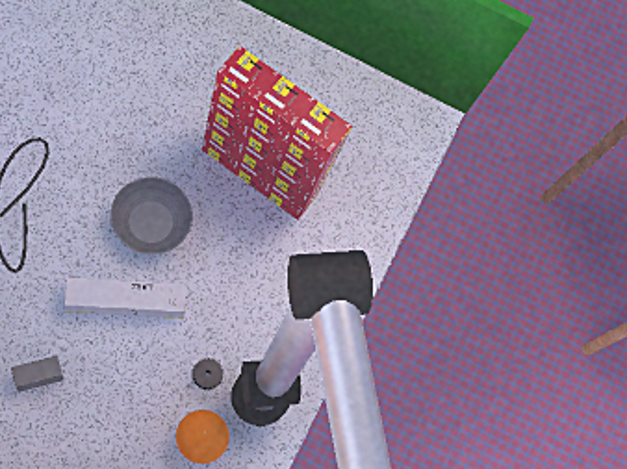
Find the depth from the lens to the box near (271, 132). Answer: The distance from the camera to the box near (271, 132) is 1.49 metres.
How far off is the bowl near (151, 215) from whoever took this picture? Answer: The bowl near (151, 215) is at a depth of 1.63 metres.
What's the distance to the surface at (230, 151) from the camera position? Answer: Seen from the camera, the surface at (230, 151) lies at a depth of 1.62 metres.
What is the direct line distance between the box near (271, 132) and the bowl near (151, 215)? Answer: Taking depth into account, the box near (271, 132) and the bowl near (151, 215) are 0.27 metres apart.
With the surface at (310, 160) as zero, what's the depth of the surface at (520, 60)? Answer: Relative to the surface at (310, 160), the surface at (520, 60) is further back by 1.21 metres.
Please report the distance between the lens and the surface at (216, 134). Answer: The surface at (216, 134) sits 1.60 metres from the camera.
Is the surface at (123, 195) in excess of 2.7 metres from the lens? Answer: no
